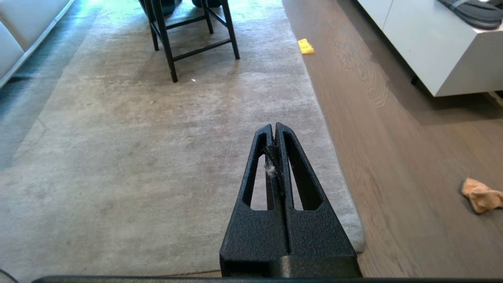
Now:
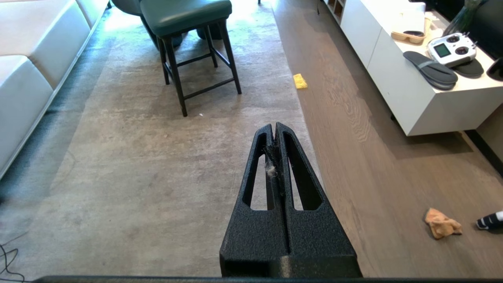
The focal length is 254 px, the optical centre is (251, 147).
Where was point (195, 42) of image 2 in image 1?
[189, 10]
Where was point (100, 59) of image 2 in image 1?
[83, 27]
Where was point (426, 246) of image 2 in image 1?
[465, 222]
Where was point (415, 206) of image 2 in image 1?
[448, 176]
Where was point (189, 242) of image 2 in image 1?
[173, 217]
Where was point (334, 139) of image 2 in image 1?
[346, 104]
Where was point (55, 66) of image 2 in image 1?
[26, 25]
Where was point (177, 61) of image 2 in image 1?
[167, 24]
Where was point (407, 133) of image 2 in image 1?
[434, 94]
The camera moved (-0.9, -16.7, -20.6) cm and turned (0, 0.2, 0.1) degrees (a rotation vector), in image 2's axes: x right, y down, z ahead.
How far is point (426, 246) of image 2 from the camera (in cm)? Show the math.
Same point in image 1: (465, 222)
Lens distortion: small
Corrected for the turn = (465, 222) rotated by (0, -0.2, -0.1) degrees = (464, 221)
Disparity in x = 464 - 426 = 38 px
Pixels from centre = 464 - 251 = 213 px
Depth = (focal length · move right - pixels from centre · move ahead) / disparity = (254 · (-0.9) - 213 · (-20.6)) / 38 = (-228.6 - (-4387.8)) / 38 = 4159.2 / 38 = 109.5 cm
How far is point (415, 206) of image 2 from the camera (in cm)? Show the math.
Same point in image 1: (448, 176)
Lens distortion: small
Corrected for the turn = (448, 176) rotated by (0, -0.2, -0.1) degrees = (447, 176)
Disparity in x = 447 - 415 = 32 px
Pixels from centre = 447 - 251 = 196 px
Depth = (focal length · move right - pixels from centre · move ahead) / disparity = (254 · (-0.9) - 196 · (-20.6)) / 32 = (-228.6 - (-4037.6)) / 32 = 3809 / 32 = 119.0 cm
